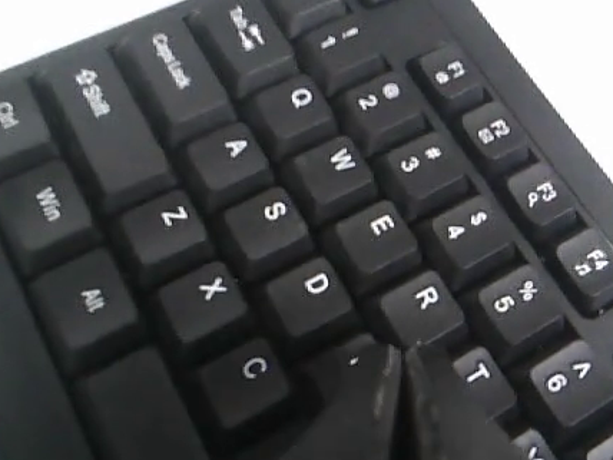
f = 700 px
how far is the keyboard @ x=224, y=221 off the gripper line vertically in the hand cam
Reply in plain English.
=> Viewed through the wrist-mounted camera, the keyboard @ x=224, y=221 is displaced vertically from the gripper's boresight by 2.3 cm up.
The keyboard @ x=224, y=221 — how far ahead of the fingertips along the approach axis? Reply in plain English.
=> Measured along the approach axis, the fingertips are short of the keyboard @ x=224, y=221 by 4.3 cm.
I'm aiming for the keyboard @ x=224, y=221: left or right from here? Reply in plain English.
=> The keyboard @ x=224, y=221 is positioned to the gripper's left.
